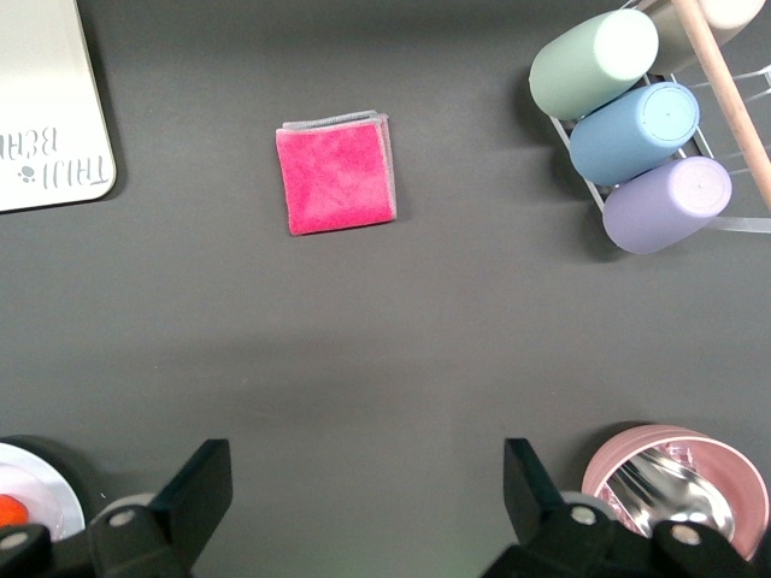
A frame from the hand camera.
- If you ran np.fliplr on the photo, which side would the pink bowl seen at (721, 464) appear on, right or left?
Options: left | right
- left
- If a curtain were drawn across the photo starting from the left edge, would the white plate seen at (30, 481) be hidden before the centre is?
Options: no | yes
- yes
